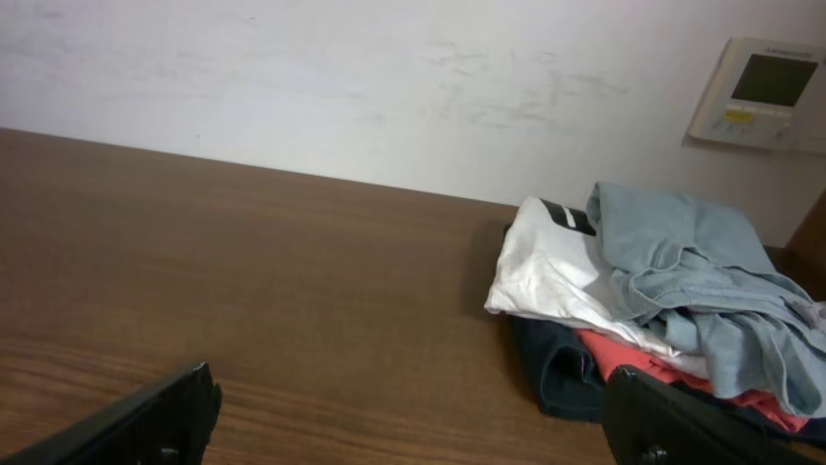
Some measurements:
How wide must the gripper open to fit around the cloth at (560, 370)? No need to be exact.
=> approx. 5 cm
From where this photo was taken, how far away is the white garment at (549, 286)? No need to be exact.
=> approx. 33 cm
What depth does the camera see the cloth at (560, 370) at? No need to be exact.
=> approx. 31 cm
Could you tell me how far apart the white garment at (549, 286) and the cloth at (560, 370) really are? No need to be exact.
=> approx. 6 cm
